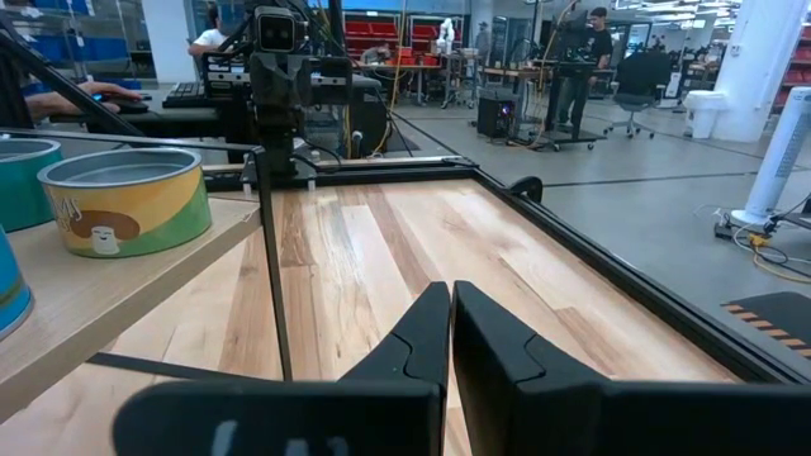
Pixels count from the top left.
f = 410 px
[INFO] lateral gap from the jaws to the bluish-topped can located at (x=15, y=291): 14.5 cm to the left
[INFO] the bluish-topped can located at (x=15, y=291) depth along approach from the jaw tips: 2.5 cm
